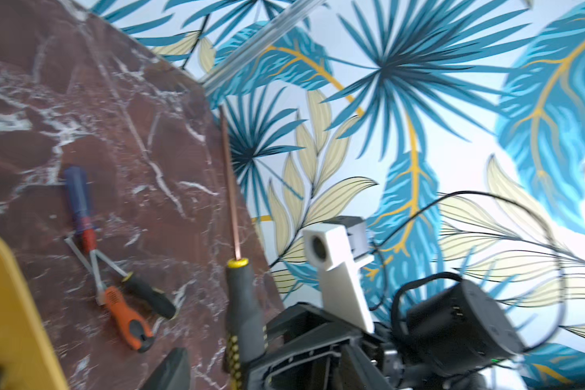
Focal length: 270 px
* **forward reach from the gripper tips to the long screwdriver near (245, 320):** 5.9 cm
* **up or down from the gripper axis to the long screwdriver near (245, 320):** down
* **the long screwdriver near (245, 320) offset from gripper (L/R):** 1.2 cm left
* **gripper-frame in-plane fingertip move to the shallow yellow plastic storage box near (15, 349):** 19.0 cm left, 9.6 cm down
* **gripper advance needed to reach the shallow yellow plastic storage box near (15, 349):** 7.5 cm
